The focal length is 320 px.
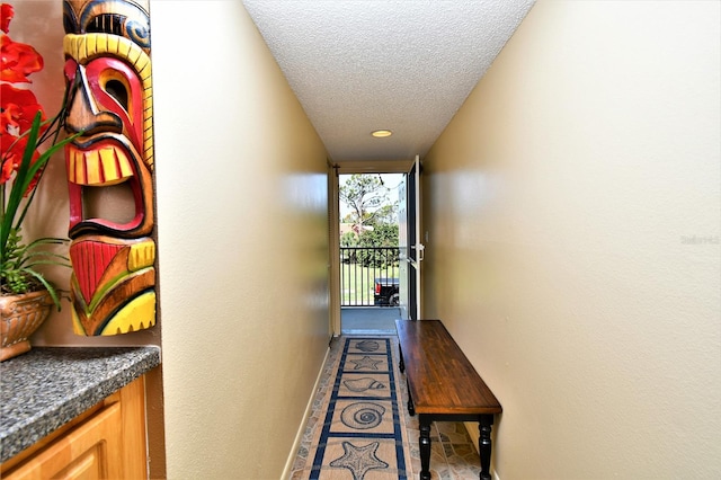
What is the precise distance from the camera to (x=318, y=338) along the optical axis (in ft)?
9.33

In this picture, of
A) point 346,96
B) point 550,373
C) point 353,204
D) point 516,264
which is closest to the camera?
point 550,373

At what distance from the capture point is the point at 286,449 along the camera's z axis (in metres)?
1.75

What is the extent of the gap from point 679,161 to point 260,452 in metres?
1.67

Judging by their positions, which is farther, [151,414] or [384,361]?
[384,361]

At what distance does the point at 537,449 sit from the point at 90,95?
178 centimetres

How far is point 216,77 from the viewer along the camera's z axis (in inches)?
39.9

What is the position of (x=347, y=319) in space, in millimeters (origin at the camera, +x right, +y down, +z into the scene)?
(-213, 1305, 5238)

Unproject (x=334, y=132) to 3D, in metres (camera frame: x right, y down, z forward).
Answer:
(-0.24, -0.99, 2.93)

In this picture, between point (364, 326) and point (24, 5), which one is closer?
point (24, 5)

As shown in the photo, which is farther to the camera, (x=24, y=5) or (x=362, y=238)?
(x=362, y=238)

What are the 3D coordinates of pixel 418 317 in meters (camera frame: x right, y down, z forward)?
(0.68, 0.91, 3.74)

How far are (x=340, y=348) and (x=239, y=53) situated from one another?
3272 mm

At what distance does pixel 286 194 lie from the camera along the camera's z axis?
1.82 metres

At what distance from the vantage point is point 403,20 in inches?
53.2

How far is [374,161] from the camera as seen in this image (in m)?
4.23

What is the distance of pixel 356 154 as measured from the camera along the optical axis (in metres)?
3.88

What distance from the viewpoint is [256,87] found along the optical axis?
137cm

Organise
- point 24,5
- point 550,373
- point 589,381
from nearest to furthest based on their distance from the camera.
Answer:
point 24,5
point 589,381
point 550,373

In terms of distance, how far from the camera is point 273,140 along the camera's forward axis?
5.22ft

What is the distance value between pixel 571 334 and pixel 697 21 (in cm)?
84

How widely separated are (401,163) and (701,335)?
3804 millimetres

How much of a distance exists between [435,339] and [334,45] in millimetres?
2151
